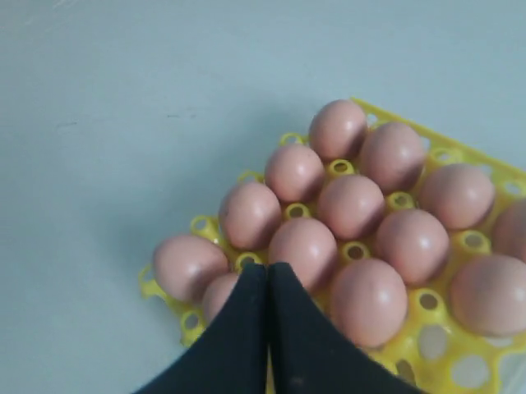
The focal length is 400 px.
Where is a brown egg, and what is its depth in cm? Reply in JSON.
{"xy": [488, 286], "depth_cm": 19.5}
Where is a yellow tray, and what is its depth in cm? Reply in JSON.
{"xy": [431, 373], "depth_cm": 20.7}
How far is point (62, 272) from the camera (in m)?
0.320
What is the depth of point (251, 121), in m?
0.380
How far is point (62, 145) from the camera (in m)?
0.392
